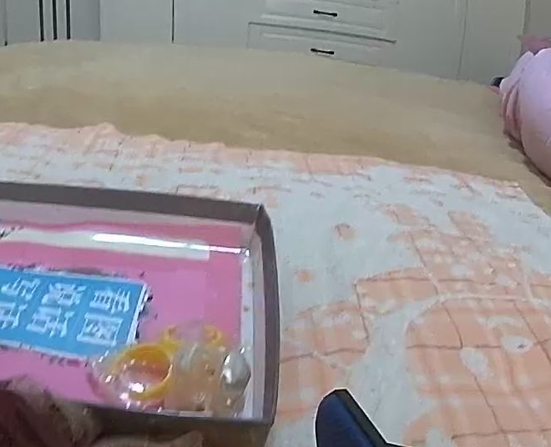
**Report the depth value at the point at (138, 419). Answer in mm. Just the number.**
204

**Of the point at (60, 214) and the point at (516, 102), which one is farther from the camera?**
point at (516, 102)

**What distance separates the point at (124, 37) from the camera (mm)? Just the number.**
2574

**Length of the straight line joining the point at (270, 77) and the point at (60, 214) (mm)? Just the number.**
904

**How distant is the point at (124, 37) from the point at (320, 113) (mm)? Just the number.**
2039

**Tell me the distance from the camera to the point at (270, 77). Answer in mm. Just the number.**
1218

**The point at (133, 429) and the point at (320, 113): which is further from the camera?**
point at (320, 113)

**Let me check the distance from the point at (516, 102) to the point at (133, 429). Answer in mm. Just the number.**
982

